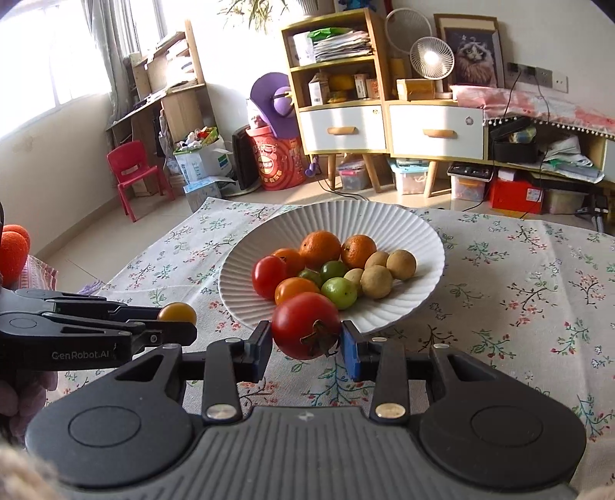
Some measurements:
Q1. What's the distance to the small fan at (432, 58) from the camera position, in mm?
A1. 821 millimetres

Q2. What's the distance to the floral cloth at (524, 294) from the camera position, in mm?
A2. 211 millimetres

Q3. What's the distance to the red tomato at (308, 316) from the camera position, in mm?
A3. 131 millimetres

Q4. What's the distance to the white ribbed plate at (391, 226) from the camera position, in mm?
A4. 297 millimetres

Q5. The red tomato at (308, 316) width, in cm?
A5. 3.3 centimetres

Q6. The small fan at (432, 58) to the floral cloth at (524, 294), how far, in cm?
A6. 106.2 centimetres

